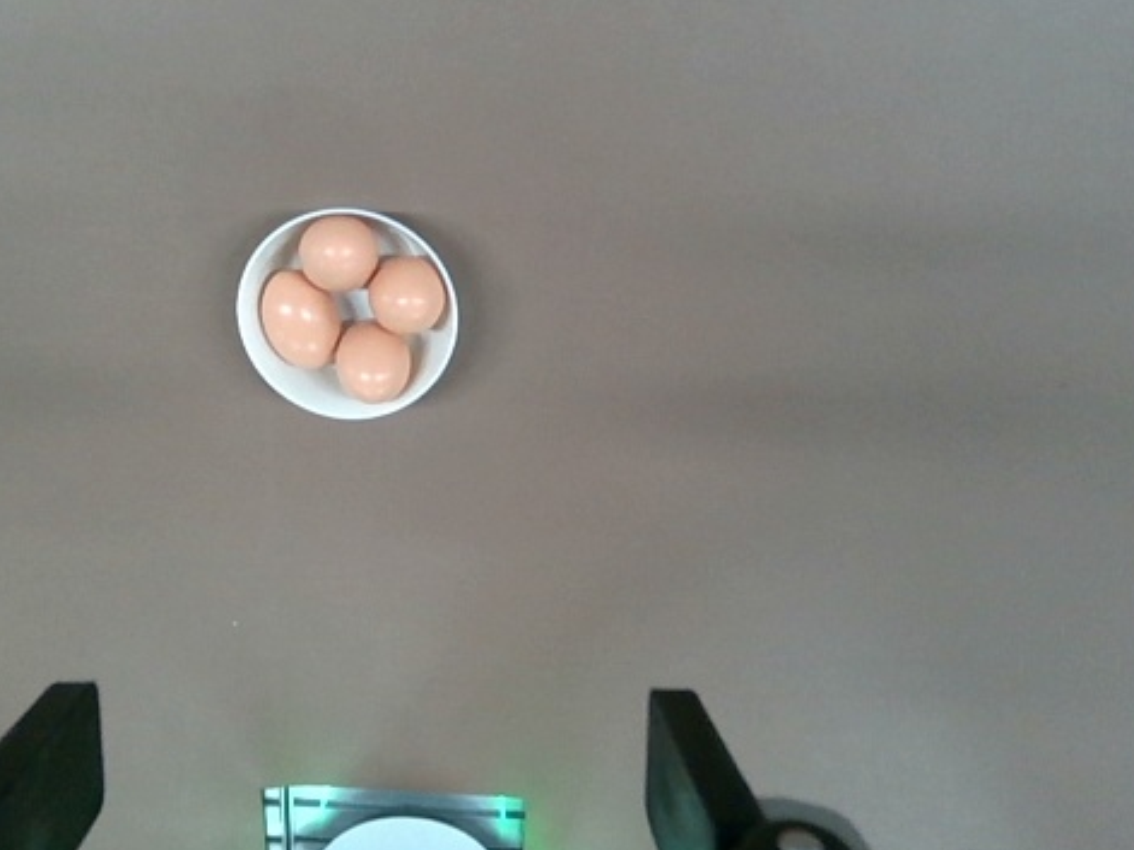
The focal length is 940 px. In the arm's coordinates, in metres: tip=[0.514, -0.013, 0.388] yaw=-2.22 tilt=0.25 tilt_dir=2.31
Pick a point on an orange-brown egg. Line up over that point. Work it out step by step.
Orange-brown egg: pixel (408, 287)
Where the gripper would land: (447, 234)
Gap right in the picture ≈ -0.020 m
Gap up in the picture ≈ -0.017 m
Picture right, in the arm's axes = (cos(yaw), sin(yaw)) = (cos(-2.22), sin(-2.22)) = (-0.605, -0.797)
Picture up, in the arm's axes = (-sin(yaw), cos(yaw)) = (0.797, -0.605)
Move = gap right × picture right + gap up × picture up = -0.020 × (-0.605, -0.797) + (-0.017) × (0.797, -0.605) = (-0.001, 0.026) m
Target = tip + move = (0.514, -0.013) + (-0.001, 0.026) = (0.513, 0.013) m
Length of the move = √((-0.001)² + 0.026²) = 0.026 m
Lined up already (within 0.02 m)? 0.026 ≥ 0.02, so no
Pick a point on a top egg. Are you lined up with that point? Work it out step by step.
Top egg: pixel (338, 246)
Where the gripper would land: (447, 234)
Gap right in the picture ≈ -0.055 m
Gap up in the picture ≈ 0.005 m
Picture right, in the arm's axes = (cos(yaw), sin(yaw)) = (cos(-2.22), sin(-2.22)) = (-0.605, -0.797)
Picture up, in the arm's axes = (-sin(yaw), cos(yaw)) = (0.797, -0.605)
Move = gap right × picture right + gap up × picture up = -0.055 × (-0.605, -0.797) + 0.005 × (0.797, -0.605) = (0.037, 0.041) m
Target = tip + move = (0.514, -0.013) + (0.037, 0.041) = (0.551, 0.028) m
Length of the move = √(0.037² + 0.041²) = 0.055 m
Lined up (within 0.02 m)? 0.055 ≥ 0.02, so no
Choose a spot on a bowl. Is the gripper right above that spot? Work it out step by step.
Bowl: pixel (311, 391)
Where the gripper would land: (447, 234)
Gap right in the picture ≈ -0.077 m
Gap up in the picture ≈ -0.082 m
Picture right, in the arm's axes = (cos(yaw), sin(yaw)) = (cos(-2.22), sin(-2.22)) = (-0.605, -0.797)
Picture up, in the arm's axes = (-sin(yaw), cos(yaw)) = (0.797, -0.605)
Move = gap right × picture right + gap up × picture up = -0.077 × (-0.605, -0.797) + (-0.082) × (0.797, -0.605) = (-0.019, 0.111) m
Target = tip + move = (0.514, -0.013) + (-0.019, 0.111) = (0.495, 0.098) m
Length of the move = √((-0.019)² + 0.111²) = 0.113 m
Lined up (within 0.02 m)? 0.113 ≥ 0.02, so no
